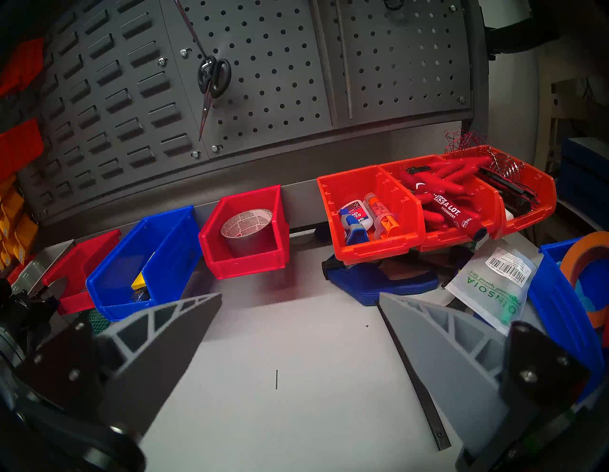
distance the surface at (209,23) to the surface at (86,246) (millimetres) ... 439
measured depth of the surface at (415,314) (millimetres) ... 83
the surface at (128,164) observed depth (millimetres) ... 378
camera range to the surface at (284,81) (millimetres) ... 326
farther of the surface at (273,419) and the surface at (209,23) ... surface at (209,23)
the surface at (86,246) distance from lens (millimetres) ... 380
